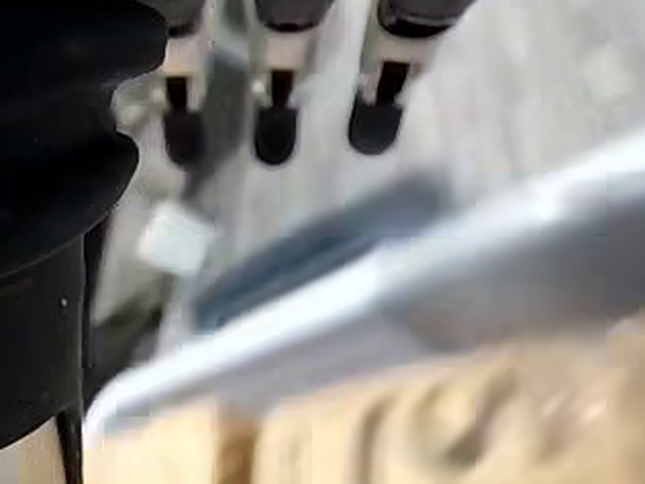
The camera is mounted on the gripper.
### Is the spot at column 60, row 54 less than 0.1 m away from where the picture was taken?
Yes

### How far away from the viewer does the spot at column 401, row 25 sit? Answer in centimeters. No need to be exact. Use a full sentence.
Relative to the camera, the spot at column 401, row 25 sits at a depth of 14 cm.

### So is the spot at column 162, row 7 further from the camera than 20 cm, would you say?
No

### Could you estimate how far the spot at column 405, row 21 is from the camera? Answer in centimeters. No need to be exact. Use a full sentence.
The spot at column 405, row 21 appears at a camera distance of 14 cm.

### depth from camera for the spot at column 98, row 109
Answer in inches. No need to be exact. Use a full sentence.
The range from the camera to the spot at column 98, row 109 is 3 in.

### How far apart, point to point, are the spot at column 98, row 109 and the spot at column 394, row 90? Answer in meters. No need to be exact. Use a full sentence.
The vector from the spot at column 98, row 109 to the spot at column 394, row 90 has a length of 0.11 m.

